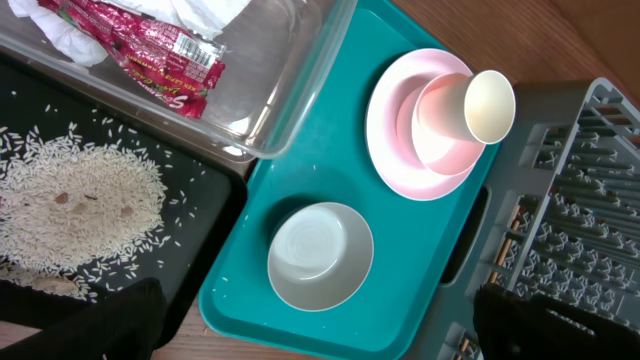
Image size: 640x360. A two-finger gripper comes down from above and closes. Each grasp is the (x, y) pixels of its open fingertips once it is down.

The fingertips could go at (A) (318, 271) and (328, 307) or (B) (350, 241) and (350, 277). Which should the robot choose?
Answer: A

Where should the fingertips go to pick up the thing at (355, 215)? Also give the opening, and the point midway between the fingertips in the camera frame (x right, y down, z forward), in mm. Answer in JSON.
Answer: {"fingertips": [[259, 229], [286, 252]], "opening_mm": 43, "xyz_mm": [-53, 67, 360]}

